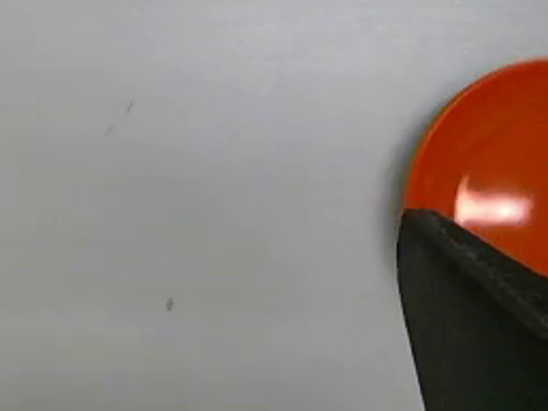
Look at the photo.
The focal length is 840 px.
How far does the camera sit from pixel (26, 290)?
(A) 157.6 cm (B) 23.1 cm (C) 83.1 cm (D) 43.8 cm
(D) 43.8 cm
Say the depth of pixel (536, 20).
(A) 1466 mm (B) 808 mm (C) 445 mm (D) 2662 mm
(C) 445 mm
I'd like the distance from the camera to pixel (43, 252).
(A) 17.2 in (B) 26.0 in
(A) 17.2 in
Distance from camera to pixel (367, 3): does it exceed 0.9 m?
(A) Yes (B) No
(B) No
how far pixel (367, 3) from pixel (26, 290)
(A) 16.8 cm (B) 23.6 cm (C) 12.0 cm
(B) 23.6 cm
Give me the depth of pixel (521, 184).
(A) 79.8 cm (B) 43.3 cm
(B) 43.3 cm
